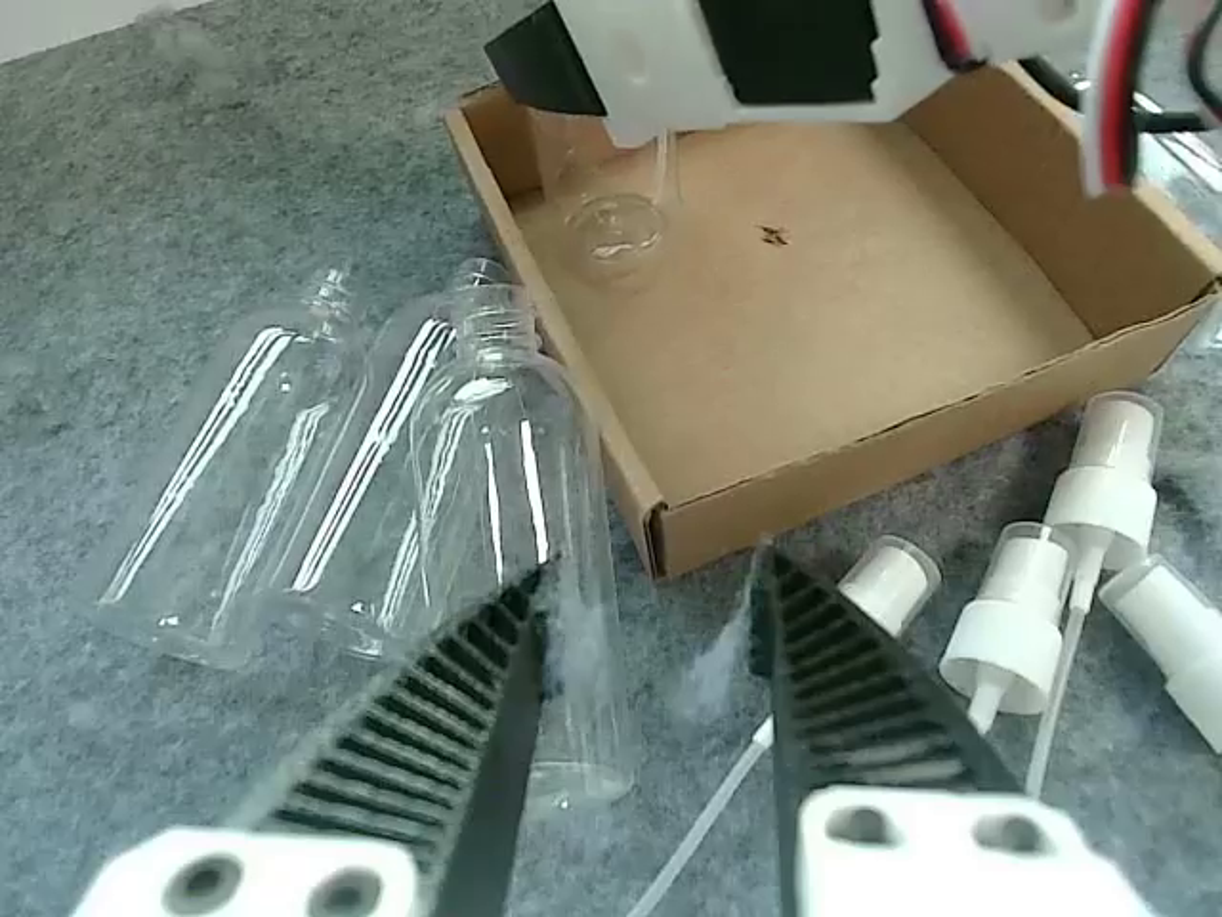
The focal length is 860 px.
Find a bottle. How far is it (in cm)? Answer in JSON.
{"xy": [180, 568], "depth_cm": 23.5}
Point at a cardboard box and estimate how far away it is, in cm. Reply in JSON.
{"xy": [951, 297], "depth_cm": 25.5}
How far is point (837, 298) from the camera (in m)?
0.260
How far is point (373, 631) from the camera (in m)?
0.222
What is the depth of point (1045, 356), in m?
0.242
